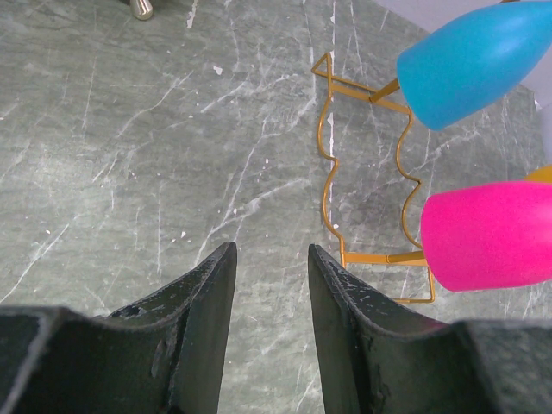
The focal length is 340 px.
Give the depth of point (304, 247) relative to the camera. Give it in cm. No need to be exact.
43 centimetres.
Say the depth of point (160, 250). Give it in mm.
353 millimetres.
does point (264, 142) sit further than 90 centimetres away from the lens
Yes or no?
No.
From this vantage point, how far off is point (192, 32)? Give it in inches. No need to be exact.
17 inches.
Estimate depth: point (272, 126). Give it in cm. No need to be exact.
45 centimetres.
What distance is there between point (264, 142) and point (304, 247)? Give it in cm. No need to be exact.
14 centimetres.
